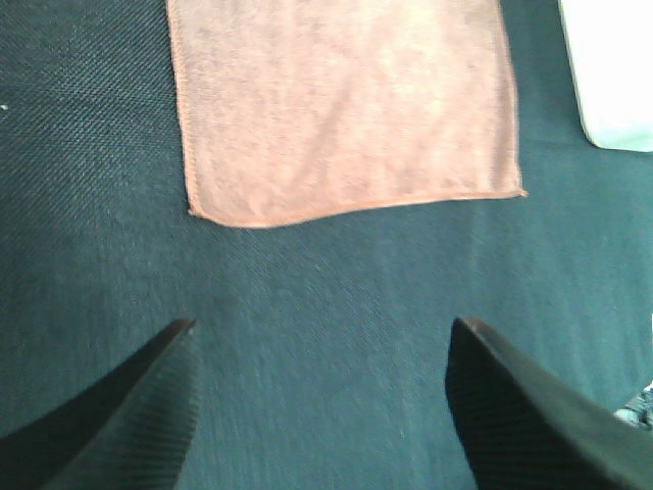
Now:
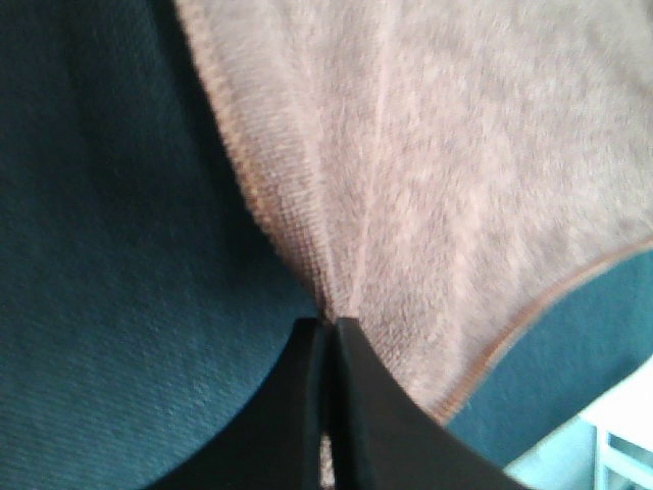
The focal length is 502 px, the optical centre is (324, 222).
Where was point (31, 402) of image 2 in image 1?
[113, 348]
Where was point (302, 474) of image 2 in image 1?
on the gripper
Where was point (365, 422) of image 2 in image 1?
on the gripper
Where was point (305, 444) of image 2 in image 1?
on the gripper
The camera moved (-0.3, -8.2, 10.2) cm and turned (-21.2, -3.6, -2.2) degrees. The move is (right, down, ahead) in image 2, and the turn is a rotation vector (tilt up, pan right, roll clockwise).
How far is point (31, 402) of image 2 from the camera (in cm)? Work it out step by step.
Same point in image 1: (113, 348)
Lens distortion: small
With the camera's turn undone = (113, 348) rotated by (21.2, 3.6, 2.2) degrees = (152, 151)
Disparity in y = 151 - 402 = -251 px
Pixels from centre = 151 - 222 = -71 px
Depth = (focal length · move down - pixels from centre · move ahead) / disparity = (502 · (-8.2) - (-71) · 10.2) / (-251) = (-4116.4 - (-724.2)) / (-251) = -3392.2 / (-251) = 13.5 cm
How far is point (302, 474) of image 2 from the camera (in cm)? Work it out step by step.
Same point in image 1: it moves with the camera, so can't triangulate
Estimated depth ≈ 6.1 cm
